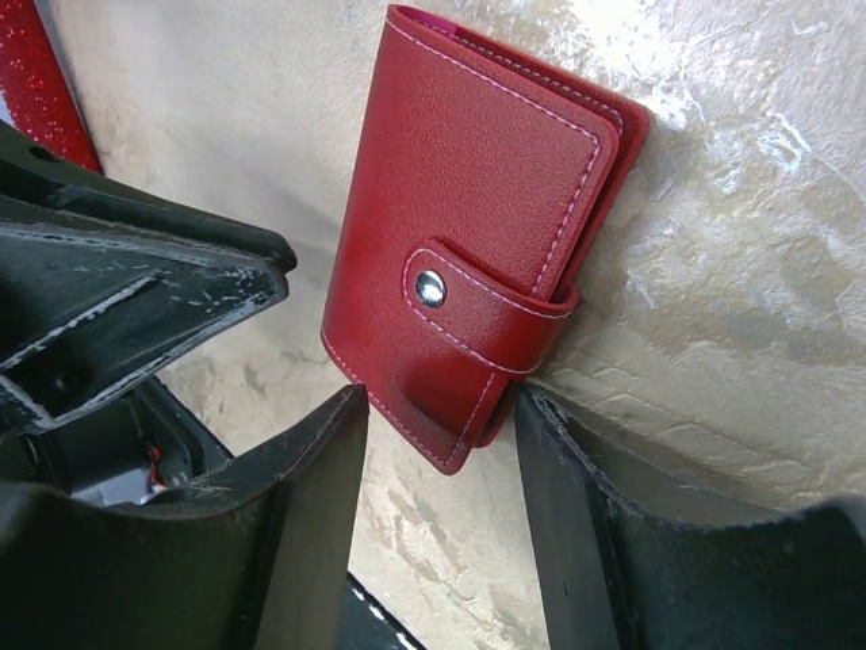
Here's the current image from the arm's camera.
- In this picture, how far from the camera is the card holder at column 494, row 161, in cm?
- 11.3 cm.
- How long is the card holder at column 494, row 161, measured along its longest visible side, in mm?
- 103 mm.
